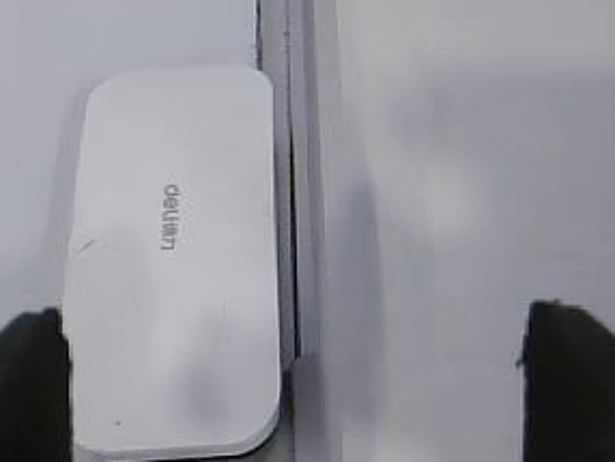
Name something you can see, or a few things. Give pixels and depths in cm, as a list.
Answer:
- eraser (177, 261): 30.6 cm

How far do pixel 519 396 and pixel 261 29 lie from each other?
16.5cm

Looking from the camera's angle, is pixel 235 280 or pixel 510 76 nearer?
pixel 235 280

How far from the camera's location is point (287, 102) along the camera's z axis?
1.224ft

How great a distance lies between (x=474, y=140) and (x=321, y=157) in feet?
0.18

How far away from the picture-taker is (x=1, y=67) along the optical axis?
390 mm

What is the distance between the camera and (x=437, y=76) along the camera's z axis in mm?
391

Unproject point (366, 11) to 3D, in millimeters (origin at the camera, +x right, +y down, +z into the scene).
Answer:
(23, -86, 409)

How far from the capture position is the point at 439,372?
0.33 m

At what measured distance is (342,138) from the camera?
1.236 feet

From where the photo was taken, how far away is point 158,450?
281 mm

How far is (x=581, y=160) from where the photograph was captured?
0.37 m

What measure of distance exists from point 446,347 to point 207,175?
0.302ft

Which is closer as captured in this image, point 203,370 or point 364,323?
point 203,370

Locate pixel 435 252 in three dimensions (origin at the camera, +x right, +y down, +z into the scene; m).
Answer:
(0.042, 0.007, 0.352)

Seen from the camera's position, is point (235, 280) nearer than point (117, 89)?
Yes

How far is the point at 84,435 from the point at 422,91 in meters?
0.18

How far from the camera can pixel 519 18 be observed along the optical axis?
0.40 meters
